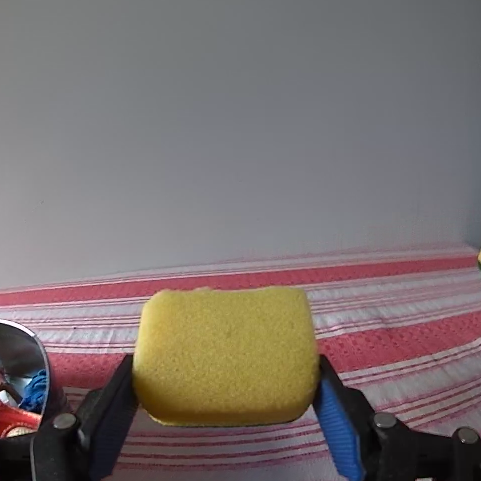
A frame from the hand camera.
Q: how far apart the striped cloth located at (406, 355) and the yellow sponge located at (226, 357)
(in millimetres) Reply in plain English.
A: The distance is about 217 mm.
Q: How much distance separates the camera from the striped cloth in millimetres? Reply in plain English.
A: It's 236 mm away.
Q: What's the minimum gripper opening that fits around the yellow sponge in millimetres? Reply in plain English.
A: It measures about 65 mm.
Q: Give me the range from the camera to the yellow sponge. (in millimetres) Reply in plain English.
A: Roughly 101 mm from the viewpoint.
